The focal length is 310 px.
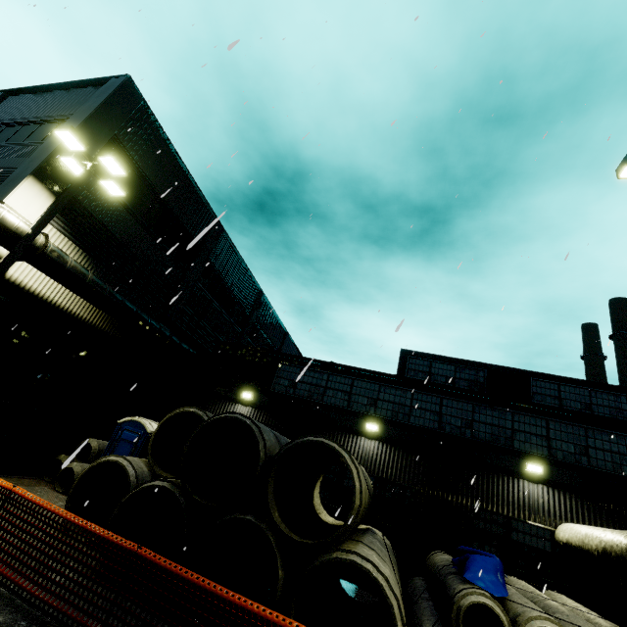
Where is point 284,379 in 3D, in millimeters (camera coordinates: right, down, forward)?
(-1425, 3261, 15461)

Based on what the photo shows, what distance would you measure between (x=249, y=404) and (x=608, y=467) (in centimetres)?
1424

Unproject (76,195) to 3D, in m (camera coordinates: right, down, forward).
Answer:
(-9.08, -4.53, 12.03)

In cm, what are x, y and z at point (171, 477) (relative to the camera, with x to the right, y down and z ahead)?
(-383, 444, 848)

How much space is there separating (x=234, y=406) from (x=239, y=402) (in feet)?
0.95

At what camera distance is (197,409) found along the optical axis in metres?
9.44

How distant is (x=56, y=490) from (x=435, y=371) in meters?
17.0

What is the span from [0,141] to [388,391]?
1984cm

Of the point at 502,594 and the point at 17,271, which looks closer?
the point at 502,594

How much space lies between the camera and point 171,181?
1625 centimetres

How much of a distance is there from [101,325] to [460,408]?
15.9 m

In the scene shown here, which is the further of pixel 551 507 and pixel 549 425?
pixel 549 425

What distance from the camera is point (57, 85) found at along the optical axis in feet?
47.4

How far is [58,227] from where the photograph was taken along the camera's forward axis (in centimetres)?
1159

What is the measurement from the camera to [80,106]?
1303cm

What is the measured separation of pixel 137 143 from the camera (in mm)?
14117

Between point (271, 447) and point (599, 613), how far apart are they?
11.5m

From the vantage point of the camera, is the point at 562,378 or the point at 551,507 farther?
the point at 562,378

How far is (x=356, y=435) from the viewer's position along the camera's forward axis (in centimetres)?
1337

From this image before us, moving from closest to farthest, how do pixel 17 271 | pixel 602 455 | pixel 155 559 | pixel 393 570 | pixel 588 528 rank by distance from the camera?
pixel 155 559 → pixel 393 570 → pixel 588 528 → pixel 17 271 → pixel 602 455

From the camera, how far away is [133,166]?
14086mm

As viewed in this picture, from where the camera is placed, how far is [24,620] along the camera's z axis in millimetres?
4562

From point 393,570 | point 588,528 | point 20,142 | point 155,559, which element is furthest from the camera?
point 20,142
